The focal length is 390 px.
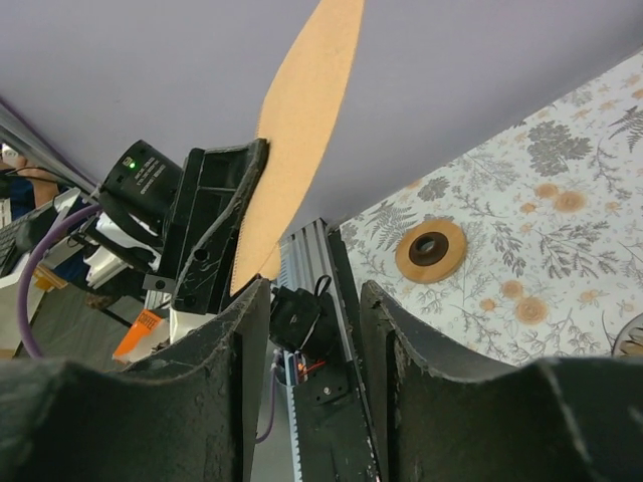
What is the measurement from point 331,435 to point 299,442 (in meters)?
0.06

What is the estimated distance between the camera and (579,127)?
636 millimetres

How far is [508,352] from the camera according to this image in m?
0.50

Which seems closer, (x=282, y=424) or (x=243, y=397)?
(x=243, y=397)

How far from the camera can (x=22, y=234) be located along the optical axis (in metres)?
0.68

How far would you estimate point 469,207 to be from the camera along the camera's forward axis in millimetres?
669

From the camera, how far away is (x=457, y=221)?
667 mm

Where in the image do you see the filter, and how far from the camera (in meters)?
[301, 110], 0.156 meters

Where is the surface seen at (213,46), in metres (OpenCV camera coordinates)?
(-0.170, -0.312, 0.624)

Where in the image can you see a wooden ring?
(431,251)

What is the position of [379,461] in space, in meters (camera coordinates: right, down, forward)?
(0.071, 0.263, 0.469)

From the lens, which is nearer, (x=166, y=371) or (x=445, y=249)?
(x=166, y=371)

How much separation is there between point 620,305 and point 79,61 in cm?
83.0

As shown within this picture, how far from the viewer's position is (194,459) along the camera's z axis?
64mm

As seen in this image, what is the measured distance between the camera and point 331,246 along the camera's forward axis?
0.82m

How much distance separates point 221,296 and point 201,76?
0.53m

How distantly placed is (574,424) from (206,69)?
714mm

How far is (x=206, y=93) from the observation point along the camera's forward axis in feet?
2.20

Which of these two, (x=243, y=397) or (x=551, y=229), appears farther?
(x=551, y=229)
